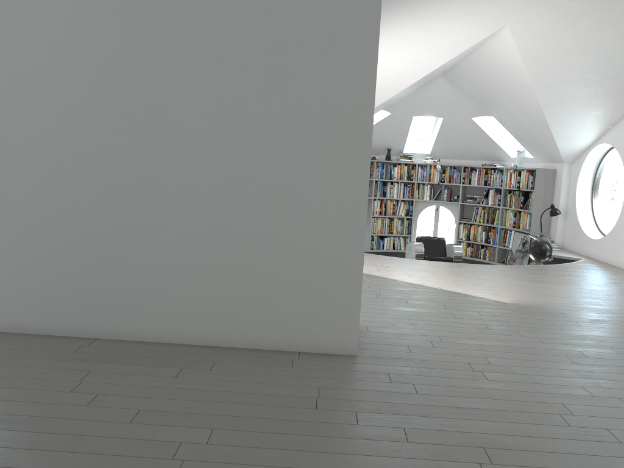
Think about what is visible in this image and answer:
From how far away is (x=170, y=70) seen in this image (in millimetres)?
3270

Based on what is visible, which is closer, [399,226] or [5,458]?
[5,458]

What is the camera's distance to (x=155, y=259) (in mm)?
3383

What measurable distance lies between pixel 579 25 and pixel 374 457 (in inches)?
219

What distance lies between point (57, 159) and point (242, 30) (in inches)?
54.6

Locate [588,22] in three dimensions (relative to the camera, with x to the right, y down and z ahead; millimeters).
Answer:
(3029, -2132, 5908)

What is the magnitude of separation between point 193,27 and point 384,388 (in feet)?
7.76

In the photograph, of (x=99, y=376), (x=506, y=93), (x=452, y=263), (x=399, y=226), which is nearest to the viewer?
(x=99, y=376)

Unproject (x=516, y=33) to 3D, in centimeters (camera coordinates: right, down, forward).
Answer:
(233, -210, 616)

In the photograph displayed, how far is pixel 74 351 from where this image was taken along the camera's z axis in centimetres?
319

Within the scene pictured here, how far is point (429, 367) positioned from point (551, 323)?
172cm

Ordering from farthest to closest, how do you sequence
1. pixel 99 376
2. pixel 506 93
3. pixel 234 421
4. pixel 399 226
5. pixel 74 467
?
1. pixel 399 226
2. pixel 506 93
3. pixel 99 376
4. pixel 234 421
5. pixel 74 467

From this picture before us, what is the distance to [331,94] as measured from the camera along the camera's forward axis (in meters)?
3.26

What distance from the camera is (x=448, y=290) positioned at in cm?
544

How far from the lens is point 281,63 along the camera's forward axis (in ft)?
10.7

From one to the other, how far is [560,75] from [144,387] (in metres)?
6.34

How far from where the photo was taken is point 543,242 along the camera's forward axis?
805 centimetres

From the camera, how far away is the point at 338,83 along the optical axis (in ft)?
10.7

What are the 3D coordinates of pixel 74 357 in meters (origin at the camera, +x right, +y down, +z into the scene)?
(-1.37, 0.80, 3.10)

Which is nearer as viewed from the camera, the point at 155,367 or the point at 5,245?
the point at 155,367

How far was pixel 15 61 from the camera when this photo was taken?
10.8 feet

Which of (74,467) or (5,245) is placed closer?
(74,467)

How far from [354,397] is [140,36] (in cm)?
242
